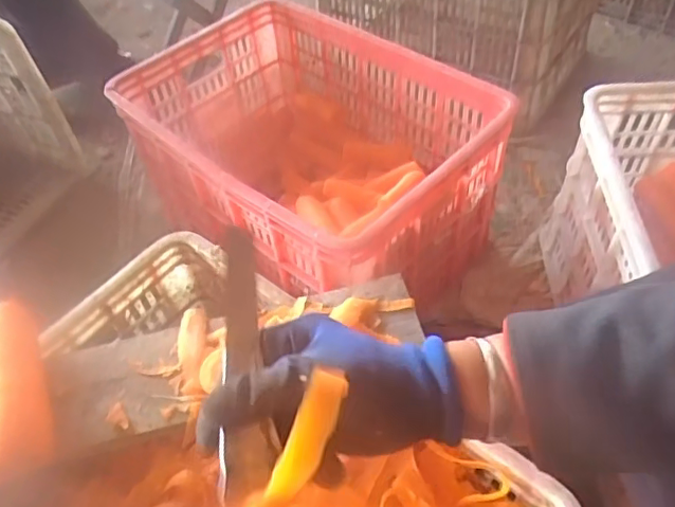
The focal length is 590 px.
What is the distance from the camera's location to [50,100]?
1050mm

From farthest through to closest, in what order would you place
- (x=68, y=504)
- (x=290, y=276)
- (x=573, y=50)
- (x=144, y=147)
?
(x=573, y=50), (x=144, y=147), (x=290, y=276), (x=68, y=504)

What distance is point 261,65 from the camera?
3.462 feet

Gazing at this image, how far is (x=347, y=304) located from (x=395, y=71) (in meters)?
0.414

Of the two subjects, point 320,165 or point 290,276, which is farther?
point 320,165

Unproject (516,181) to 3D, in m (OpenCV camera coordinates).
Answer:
(0.327, -0.132, 1.080)

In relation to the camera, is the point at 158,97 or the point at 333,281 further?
the point at 158,97

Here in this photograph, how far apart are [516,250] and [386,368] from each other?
0.702 m

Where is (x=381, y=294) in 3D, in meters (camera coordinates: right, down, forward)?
(0.043, 0.040, 0.574)

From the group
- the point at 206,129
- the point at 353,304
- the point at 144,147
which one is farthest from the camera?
the point at 206,129

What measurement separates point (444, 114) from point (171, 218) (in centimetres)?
48.5

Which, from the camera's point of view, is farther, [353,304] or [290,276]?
[290,276]

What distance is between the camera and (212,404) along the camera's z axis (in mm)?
338

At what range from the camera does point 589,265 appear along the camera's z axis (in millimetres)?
774

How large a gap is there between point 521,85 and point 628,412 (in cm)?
85.0

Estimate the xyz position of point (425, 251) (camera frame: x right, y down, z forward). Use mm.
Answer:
(118, -3, 792)

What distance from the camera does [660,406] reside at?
0.999ft

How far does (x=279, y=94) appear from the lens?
1.107m

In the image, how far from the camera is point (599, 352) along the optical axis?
1.044ft

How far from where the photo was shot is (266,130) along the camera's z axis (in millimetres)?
1058

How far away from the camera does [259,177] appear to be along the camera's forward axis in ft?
3.594

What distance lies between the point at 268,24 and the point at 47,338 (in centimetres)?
65.5

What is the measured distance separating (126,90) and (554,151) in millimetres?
782
